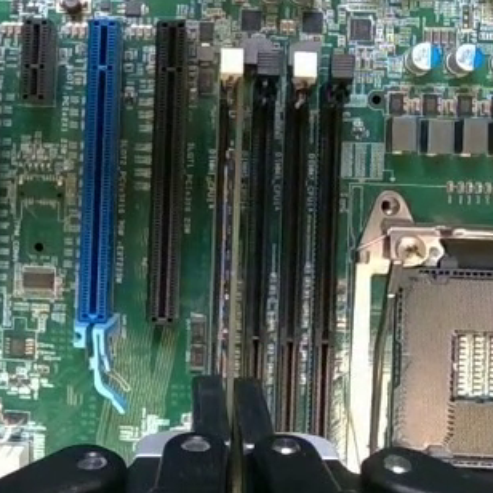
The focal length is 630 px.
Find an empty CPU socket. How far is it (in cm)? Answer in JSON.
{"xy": [482, 359], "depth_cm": 18.9}
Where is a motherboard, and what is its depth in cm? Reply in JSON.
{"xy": [50, 229], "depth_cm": 19.8}
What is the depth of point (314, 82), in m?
0.18
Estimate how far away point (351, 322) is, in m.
0.19
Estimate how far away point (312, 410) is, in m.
0.19
